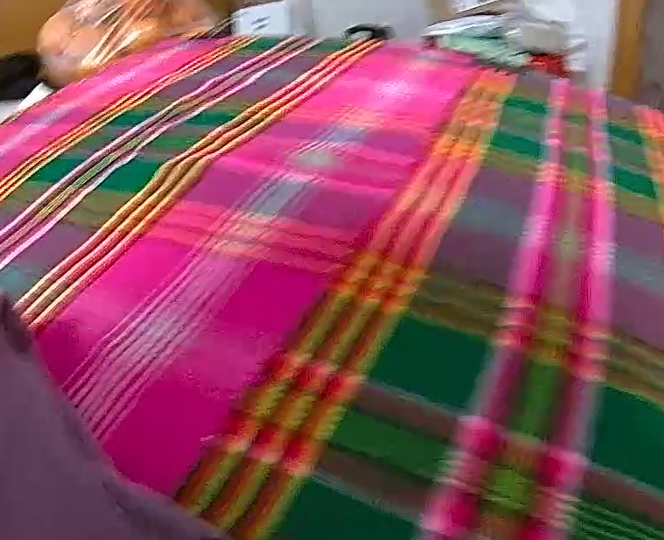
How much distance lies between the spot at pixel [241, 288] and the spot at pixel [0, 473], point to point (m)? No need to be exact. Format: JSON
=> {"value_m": 0.12}
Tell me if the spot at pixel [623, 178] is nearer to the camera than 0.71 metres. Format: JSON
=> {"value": true}
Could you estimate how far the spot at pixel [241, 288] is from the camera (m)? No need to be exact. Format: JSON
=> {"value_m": 0.21}
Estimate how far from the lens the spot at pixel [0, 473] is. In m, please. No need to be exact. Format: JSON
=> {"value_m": 0.12}
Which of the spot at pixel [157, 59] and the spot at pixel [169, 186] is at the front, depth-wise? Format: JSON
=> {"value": "spot at pixel [169, 186]"}
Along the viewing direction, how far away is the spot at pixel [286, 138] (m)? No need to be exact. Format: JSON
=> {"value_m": 0.33}
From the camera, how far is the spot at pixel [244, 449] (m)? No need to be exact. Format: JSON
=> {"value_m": 0.15}
